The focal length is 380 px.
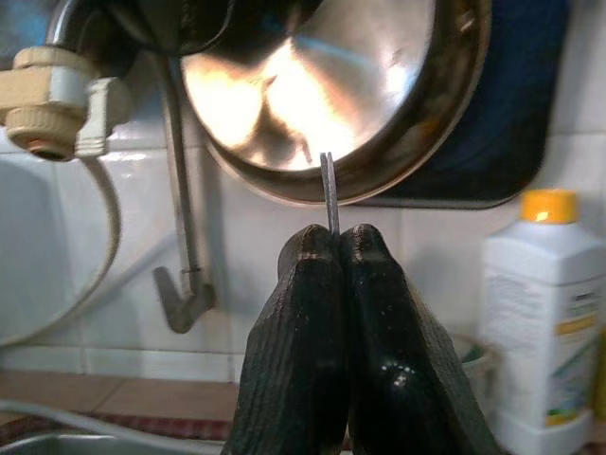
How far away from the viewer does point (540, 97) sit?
31.3 cm

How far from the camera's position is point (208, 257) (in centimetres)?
41.1

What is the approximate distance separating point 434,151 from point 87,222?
14.33 inches

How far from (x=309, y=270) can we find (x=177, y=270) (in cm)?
36.7

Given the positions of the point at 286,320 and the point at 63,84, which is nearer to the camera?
the point at 286,320

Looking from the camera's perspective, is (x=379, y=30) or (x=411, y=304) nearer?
(x=411, y=304)

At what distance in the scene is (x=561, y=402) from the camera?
1.047 ft

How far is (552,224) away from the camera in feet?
1.000

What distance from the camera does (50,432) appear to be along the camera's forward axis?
15.55 inches

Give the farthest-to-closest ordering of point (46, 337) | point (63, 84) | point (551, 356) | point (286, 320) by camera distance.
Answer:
point (46, 337) > point (551, 356) > point (63, 84) > point (286, 320)

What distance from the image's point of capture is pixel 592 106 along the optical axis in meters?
0.355

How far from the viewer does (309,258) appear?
3.04 inches

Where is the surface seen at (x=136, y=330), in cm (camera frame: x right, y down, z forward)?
(-18.9, 12.3, 43.5)

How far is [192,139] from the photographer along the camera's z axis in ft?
1.272

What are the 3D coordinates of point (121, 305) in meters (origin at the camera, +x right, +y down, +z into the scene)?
(-0.204, 0.094, 0.431)

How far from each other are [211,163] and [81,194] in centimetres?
15.2

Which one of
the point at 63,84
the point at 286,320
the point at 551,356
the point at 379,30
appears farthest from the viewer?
the point at 551,356

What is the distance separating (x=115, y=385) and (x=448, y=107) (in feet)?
1.501

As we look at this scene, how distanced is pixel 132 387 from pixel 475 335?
0.386 meters

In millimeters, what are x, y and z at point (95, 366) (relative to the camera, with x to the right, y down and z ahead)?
(-244, 169, 449)

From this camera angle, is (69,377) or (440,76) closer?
(440,76)

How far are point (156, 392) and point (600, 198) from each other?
509 mm

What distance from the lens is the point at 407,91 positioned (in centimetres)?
27.1
